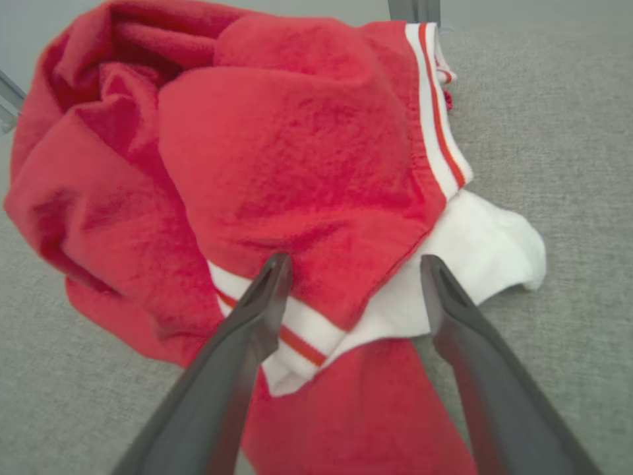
1. distance the point at (x=299, y=326) and the point at (x=563, y=221)
Answer in centimetres. A rough figure will do. Tell me briefly.
The Euclidean distance from the point at (x=299, y=326) to the point at (x=563, y=221) measures 10 cm.
2. Estimate how far from the lens the point at (x=563, y=221) is. Answer in centimetres. A rough figure will do. Tell me briefly.
The point at (x=563, y=221) has a depth from the camera of 11 cm.
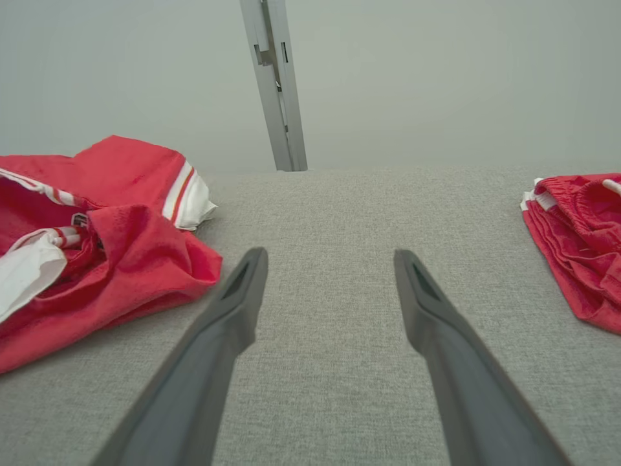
3. distance the point at (x=471, y=199) and the point at (x=70, y=448)
Answer in centimetres. A rough figure will do. Tell me briefly.
The Euclidean distance from the point at (x=471, y=199) to the point at (x=70, y=448) measures 36 cm.
4. Estimate how far from the lens the point at (x=521, y=303) is. Answer in centimetres. A rough figure will do. Tell me briefly.
The point at (x=521, y=303) has a depth from the camera of 21 cm.
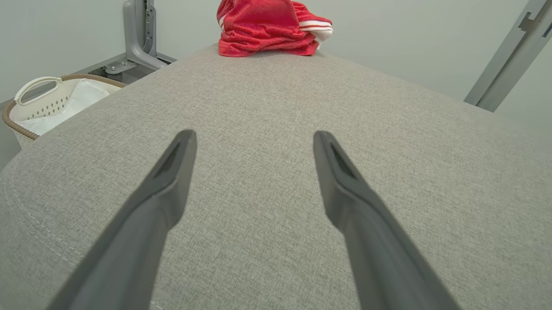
5. distance the point at (x=52, y=42) and the point at (x=45, y=58)
Answer in centimetres. A rough figure will do. Tell me briefly.
The Euclidean distance from the point at (x=52, y=42) to the point at (x=45, y=58) measures 4 cm.
6. Estimate how far from the lens the point at (x=317, y=238) is. Answer in centimetres. A rough figure will do. Tell me briefly.
The point at (x=317, y=238) has a depth from the camera of 23 cm.
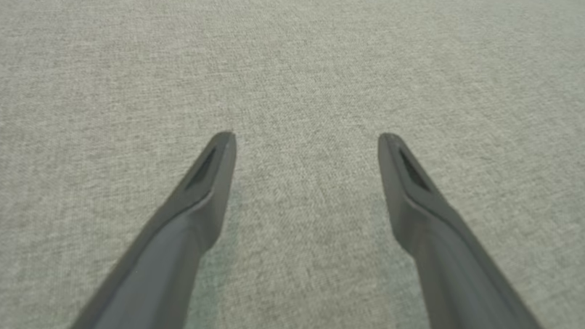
7. distance the point at (x=280, y=303) and the point at (x=464, y=187)
Answer in centimetres. A rough figure will do. Tell me briefly.
The Euclidean distance from the point at (x=280, y=303) to the point at (x=464, y=187) measures 8 cm.
8. Estimate how far from the lens the point at (x=11, y=116) is. Answer in centimetres. A rough figure will do. Tell me briefly.
The point at (x=11, y=116) has a depth from the camera of 13 cm.
